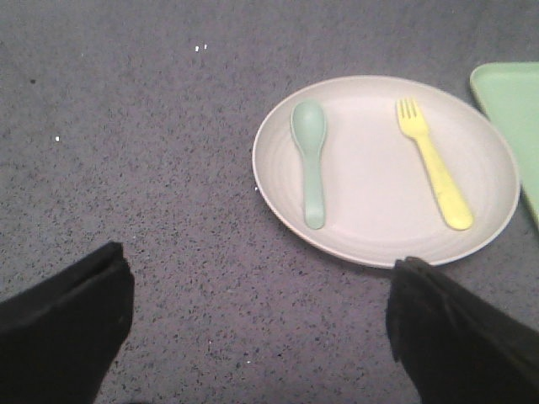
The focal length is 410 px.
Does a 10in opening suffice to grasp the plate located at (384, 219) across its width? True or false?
True.
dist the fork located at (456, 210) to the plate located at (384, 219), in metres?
0.057m.
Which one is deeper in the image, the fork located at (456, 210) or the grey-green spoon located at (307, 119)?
The grey-green spoon.
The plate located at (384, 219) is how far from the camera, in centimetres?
35.5cm.
